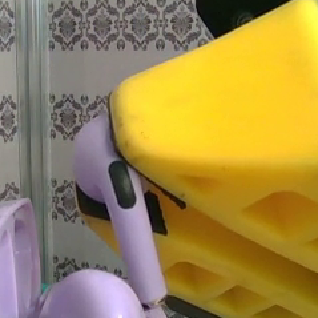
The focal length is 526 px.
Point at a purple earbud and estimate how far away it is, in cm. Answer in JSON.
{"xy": [120, 192], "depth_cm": 8.3}
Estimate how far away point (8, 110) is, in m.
0.80
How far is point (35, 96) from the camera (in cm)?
80.8
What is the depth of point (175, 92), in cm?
8.4
